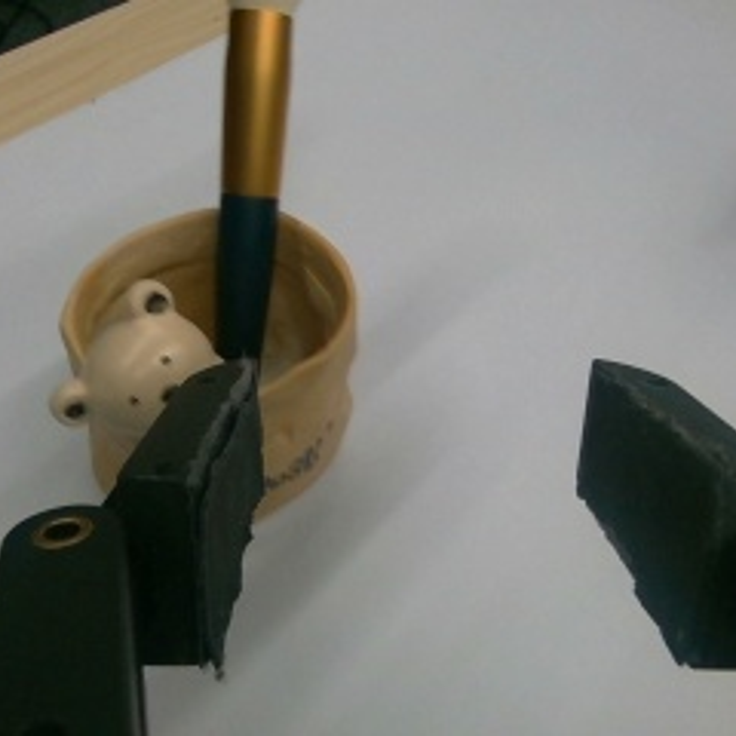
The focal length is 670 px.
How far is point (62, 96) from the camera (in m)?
0.368
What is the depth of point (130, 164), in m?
0.316
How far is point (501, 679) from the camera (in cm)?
20.6
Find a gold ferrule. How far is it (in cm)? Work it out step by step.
Pixel: (259, 62)
Edge pixels: (226, 100), (288, 105)
Apparent size = √((288 - 226)² + (105 - 100)²) = 62 px
Real size ≈ 1.6 cm
Depth = focal length · real size / apparent size = 670 · 1.6 / 62 = 17.3 cm
